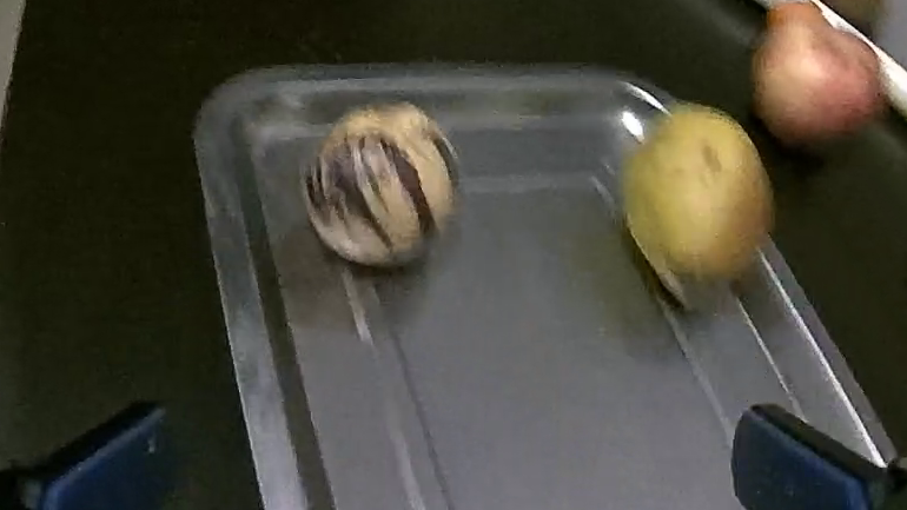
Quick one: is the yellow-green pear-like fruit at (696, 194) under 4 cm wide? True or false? False.
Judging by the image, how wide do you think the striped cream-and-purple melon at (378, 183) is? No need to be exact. 5 cm.
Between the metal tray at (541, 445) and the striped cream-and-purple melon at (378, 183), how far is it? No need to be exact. 9 cm.
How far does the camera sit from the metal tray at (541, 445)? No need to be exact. 26 cm.
